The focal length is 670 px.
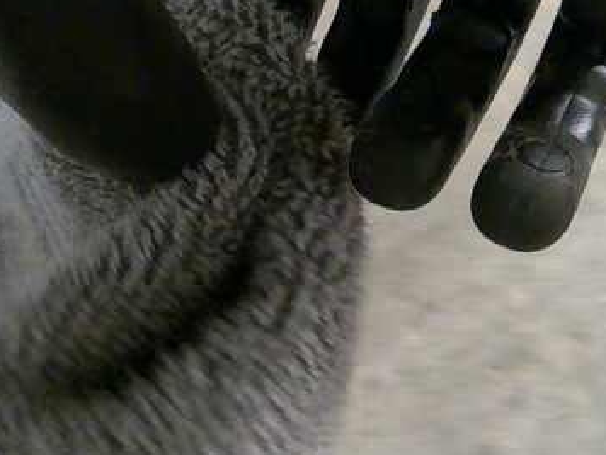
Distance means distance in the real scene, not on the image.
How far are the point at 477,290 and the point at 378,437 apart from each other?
0.149 metres

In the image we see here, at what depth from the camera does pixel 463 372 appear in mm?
547

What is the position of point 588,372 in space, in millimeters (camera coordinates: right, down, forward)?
(225, 114, 521)

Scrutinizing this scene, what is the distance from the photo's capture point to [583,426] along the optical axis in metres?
0.506

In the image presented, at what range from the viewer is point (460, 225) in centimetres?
59.9

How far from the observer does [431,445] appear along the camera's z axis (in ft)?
1.740

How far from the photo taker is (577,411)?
511mm

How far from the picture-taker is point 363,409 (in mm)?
555

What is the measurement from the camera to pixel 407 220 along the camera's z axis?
2.015ft

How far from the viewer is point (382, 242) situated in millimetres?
612

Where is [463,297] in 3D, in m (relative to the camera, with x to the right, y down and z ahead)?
(0.138, 0.060, 0.572)

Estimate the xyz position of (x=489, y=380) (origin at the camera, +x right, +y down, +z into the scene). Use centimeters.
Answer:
(15.1, 12.5, 53.8)

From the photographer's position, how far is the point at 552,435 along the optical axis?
509 millimetres
